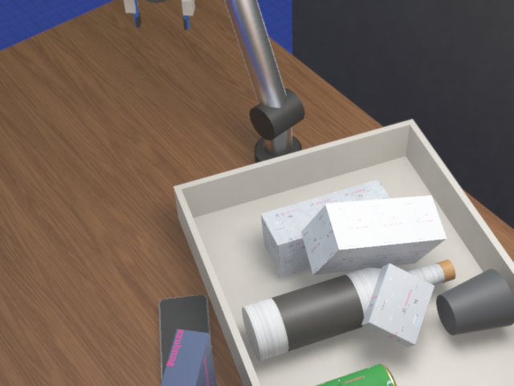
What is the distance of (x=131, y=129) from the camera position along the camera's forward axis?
152.9 centimetres

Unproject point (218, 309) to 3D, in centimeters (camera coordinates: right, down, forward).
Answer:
(-5.4, 16.1, 122.1)

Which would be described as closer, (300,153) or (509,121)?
(300,153)

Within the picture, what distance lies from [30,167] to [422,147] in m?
0.647

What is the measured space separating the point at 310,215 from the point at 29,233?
0.446 metres

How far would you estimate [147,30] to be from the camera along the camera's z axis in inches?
67.56

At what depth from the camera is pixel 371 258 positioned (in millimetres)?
1199

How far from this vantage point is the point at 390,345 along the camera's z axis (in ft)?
3.979

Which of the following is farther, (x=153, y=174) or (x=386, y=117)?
(x=386, y=117)

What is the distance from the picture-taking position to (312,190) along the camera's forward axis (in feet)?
4.634

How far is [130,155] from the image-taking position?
148.5cm

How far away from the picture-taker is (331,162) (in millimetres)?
1401

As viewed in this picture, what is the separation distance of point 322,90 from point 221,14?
30.1 cm

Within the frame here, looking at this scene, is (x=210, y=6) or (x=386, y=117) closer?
(x=210, y=6)

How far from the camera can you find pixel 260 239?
134.8 cm

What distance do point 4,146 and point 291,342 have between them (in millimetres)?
653

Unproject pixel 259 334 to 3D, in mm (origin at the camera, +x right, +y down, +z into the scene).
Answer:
(4, 186, 1153)
